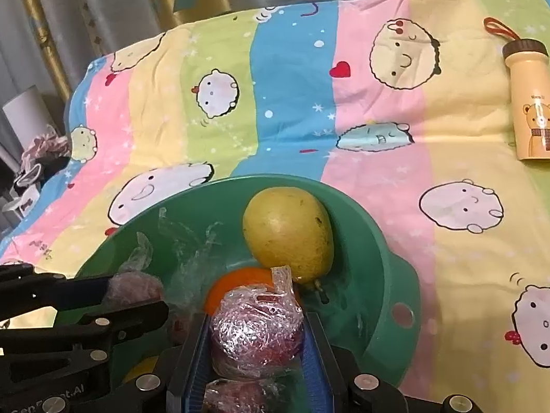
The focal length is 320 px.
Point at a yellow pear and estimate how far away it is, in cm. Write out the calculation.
Position in the image: (288, 233)
Edges: (244, 209), (334, 252)
Size in the image = √((334 − 244)² + (252 − 209)²) = 100 px
Physical size ≈ 6.1 cm
Depth = focal length × physical size ÷ size in the image = 320 × 6.1 ÷ 100 = 19.5 cm
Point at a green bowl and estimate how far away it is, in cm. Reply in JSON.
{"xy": [382, 258], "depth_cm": 14.3}
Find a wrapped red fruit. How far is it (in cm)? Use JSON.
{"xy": [239, 410], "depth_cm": 15.5}
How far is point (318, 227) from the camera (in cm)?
18.5
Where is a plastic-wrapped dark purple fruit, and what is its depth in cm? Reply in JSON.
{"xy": [133, 286], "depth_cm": 17.5}
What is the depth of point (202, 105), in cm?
46.6
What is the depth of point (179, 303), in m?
0.210
